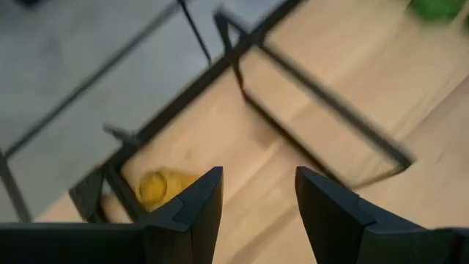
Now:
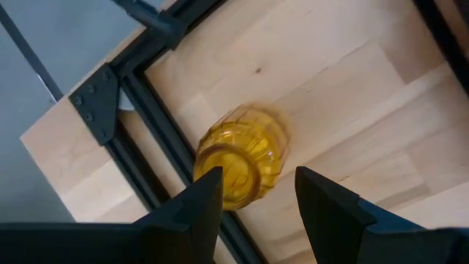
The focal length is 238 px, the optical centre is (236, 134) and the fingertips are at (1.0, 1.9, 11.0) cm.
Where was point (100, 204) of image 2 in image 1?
out of view
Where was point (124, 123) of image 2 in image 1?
[102, 204]
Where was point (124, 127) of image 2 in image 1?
[102, 207]
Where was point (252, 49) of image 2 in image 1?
[182, 146]
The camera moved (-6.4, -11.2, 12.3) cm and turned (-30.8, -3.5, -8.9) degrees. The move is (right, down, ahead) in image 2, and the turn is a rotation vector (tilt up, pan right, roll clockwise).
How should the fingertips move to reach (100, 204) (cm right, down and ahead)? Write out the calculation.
In image 1: out of view, so can't triangulate
Depth ≈ 26.9 cm
Right of the camera ≈ -15.6 cm
Down from the camera ≈ 8.0 cm
Offset = (right, down, depth) − fingertips = (-15.6, 8.0, 26.9) − (1.0, 1.9, 11.0) = (-16.6, 6.1, 15.9) cm
Between the fingers? no
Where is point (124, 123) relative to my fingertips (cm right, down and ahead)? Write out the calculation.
In image 1: (102, 204)
Lens distortion: small
Without the rotation = (102, 204) rotated by (30.8, 3.5, 8.9) degrees = (120, 53)
Disparity in y = 53 − 123 = -70 px
Pixels from centre = 53 − 134 = -81 px
Depth = (focal length × move down − pixels from centre × move ahead) ÷ disparity = (238 × (-11.2) − (-81) × 12.3) ÷ (-70) = (-2665.6 − (-996.3)) ÷ (-70) = -1669.3 ÷ (-70) = 23.8 cm
Right of the camera ≈ -11.4 cm
Down from the camera ≈ -1.1 cm
Offset = (right, down, depth) − fingertips = (-11.4, -1.1, 23.8) − (1.0, 1.9, 11.0) = (-12.4, -3.0, 12.8) cm
Between the fingers? no
